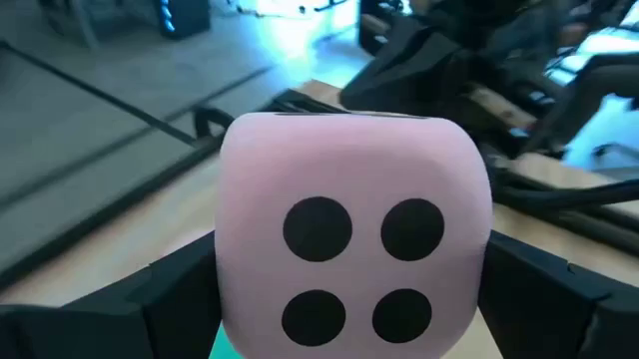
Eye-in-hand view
whether the spot at (x=475, y=233) is farther from the viewer than the spot at (x=129, y=59)
=> Nope
Compare the depth of the spot at (x=317, y=192) and the spot at (x=620, y=255). Which is farther?
=> spot at (x=620, y=255)
In this picture, how far from the camera is the spot at (x=194, y=197)? [cm]
=> 48.3
